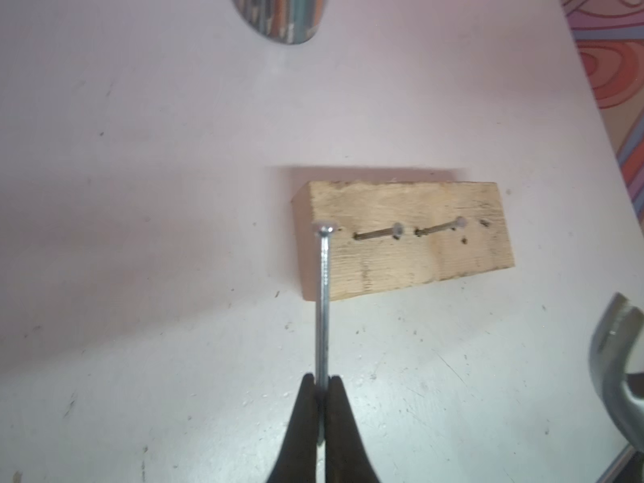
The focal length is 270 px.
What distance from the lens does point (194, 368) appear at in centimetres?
17.7

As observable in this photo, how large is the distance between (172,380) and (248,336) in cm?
5.2

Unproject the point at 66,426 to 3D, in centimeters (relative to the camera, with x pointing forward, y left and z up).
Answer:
(14.8, 14.2, -9.6)

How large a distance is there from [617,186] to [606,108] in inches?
7.27

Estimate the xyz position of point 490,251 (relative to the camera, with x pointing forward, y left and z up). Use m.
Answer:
(0.249, -0.153, -0.009)

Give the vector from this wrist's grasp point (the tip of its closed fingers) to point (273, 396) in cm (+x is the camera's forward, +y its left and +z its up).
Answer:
(9.7, 3.3, -5.4)

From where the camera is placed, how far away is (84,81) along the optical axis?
179 mm

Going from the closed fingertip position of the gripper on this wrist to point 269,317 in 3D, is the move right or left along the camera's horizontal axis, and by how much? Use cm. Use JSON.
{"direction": "left", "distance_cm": 3.7}

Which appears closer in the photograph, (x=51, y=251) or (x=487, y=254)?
(x=51, y=251)

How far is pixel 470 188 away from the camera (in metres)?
0.253

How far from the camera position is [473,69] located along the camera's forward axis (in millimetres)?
356

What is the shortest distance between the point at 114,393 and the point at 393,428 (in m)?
0.202

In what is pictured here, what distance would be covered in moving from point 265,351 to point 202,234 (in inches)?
3.58

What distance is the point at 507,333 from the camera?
295 mm

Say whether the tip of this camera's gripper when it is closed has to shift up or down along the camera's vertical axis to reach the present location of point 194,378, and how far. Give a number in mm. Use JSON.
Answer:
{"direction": "down", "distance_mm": 34}

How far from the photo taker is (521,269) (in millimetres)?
323

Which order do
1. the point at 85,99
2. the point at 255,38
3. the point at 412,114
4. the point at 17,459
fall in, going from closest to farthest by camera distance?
the point at 17,459
the point at 85,99
the point at 255,38
the point at 412,114

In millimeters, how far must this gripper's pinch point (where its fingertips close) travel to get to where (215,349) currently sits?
114

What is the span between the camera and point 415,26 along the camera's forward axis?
12.77 inches

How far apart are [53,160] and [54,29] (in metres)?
0.089

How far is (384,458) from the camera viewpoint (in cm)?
21.7

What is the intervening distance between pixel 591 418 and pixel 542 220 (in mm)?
225

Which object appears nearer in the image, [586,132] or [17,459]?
[17,459]

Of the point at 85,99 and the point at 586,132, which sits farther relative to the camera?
the point at 586,132

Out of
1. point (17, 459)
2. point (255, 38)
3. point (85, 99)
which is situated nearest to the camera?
point (17, 459)

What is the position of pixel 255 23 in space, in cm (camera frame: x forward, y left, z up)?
(23.2, 5.8, 17.8)

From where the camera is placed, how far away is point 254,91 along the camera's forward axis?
227mm
